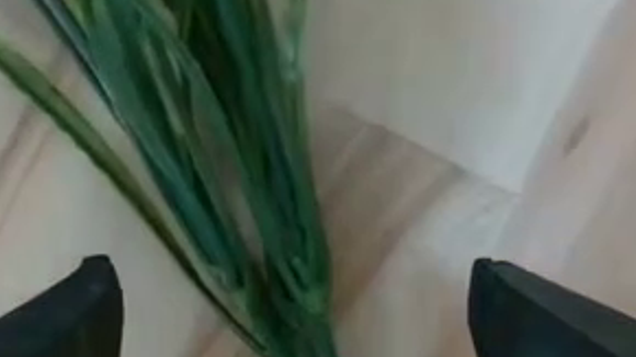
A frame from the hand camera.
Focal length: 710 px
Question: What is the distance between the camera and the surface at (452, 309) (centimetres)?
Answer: 14.2 centimetres

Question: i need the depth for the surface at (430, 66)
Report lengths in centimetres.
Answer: 14.8 centimetres

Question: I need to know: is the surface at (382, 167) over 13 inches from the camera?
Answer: nope

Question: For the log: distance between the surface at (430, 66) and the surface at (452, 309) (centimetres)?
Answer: 4.9 centimetres

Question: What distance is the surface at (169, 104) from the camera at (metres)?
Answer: 0.137 metres

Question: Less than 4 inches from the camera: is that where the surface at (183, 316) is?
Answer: nope

